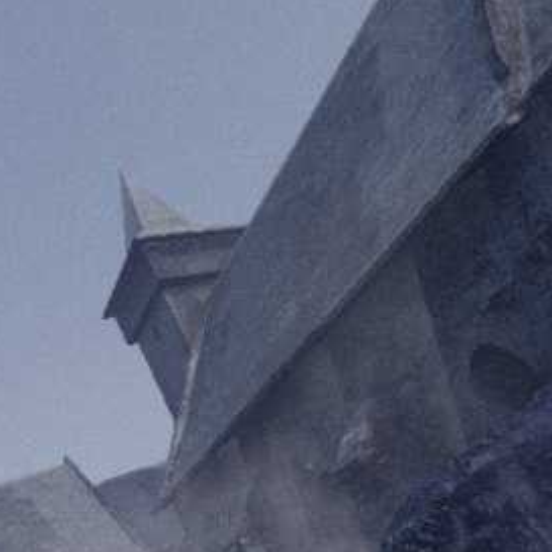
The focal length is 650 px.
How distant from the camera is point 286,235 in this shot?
605 inches

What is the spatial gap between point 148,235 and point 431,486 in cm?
1646

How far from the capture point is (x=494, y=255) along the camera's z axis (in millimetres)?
8754

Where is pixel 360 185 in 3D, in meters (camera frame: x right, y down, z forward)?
(1.39, -1.47, 11.95)

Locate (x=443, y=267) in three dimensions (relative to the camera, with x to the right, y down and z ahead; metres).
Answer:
(2.24, -0.02, 9.36)

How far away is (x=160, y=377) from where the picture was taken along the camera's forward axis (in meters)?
21.9

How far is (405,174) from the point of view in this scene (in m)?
10.3

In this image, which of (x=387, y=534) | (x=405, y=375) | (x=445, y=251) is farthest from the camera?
(x=405, y=375)

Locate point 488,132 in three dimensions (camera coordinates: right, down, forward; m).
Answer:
(2.39, -1.56, 8.23)

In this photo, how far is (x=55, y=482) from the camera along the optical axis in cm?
2730

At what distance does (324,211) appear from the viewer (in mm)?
13342

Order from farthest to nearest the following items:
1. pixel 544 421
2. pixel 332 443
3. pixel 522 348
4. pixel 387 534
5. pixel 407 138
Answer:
pixel 332 443
pixel 407 138
pixel 522 348
pixel 544 421
pixel 387 534

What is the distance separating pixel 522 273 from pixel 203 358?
476 inches

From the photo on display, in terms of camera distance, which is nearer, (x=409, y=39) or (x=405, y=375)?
(x=405, y=375)

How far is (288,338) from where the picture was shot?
1250cm

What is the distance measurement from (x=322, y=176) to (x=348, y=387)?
5.07 m

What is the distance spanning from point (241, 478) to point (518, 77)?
9516 millimetres

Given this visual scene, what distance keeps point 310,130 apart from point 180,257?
706 centimetres

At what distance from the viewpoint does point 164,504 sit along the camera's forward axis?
16.0 m

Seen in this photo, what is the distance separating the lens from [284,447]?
1272 centimetres

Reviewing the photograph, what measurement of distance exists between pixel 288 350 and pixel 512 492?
621 centimetres

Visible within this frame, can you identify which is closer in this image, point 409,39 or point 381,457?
point 381,457

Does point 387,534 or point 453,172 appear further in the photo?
point 453,172
